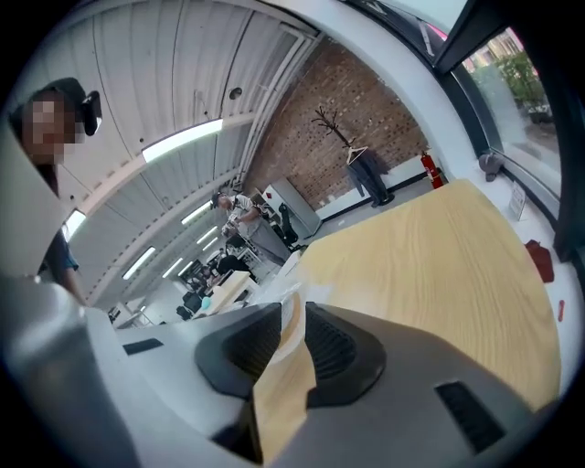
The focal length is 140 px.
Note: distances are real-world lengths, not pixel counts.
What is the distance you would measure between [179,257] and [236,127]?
15.438 ft

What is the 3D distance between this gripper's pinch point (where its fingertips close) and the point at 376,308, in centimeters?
16.8

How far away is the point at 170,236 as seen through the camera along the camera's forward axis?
3610 millimetres

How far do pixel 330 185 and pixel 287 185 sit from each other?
103.9 cm

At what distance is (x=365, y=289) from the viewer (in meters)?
0.230

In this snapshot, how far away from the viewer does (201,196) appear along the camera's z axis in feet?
10.799

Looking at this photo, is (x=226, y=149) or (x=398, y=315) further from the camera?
(x=226, y=149)

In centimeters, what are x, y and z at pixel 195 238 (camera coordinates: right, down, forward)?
(-373.8, 10.1, 458.3)

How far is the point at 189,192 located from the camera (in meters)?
3.002

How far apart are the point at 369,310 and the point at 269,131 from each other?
3518 mm

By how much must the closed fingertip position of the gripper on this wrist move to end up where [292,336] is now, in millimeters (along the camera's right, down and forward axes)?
(3, 166, 152)

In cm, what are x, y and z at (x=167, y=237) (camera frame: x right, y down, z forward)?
(-401.6, 5.6, 349.2)

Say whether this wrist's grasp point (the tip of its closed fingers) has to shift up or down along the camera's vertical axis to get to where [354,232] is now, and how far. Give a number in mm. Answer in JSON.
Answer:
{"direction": "up", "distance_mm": 62}

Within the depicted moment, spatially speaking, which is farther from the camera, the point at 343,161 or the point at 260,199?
the point at 260,199

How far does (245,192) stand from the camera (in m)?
4.827

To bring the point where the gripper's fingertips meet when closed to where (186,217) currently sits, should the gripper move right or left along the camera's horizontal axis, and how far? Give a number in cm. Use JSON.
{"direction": "left", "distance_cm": 287.5}

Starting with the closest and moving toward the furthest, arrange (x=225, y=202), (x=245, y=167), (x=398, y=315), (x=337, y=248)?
(x=398, y=315)
(x=337, y=248)
(x=225, y=202)
(x=245, y=167)

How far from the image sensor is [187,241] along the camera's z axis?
14.572 feet

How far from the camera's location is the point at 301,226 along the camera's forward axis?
3230 mm

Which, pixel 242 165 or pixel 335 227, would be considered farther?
pixel 242 165

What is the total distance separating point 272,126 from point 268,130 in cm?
16.7

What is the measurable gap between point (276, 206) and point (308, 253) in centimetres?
279.4

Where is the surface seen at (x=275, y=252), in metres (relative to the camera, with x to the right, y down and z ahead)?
(-0.261, 0.249, 1.957)

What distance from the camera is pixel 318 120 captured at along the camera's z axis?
1960 mm

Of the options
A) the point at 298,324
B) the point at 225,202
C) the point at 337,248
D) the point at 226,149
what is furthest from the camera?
the point at 226,149

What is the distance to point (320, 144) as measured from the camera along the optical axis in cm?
226.5

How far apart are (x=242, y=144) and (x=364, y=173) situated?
3.094 meters
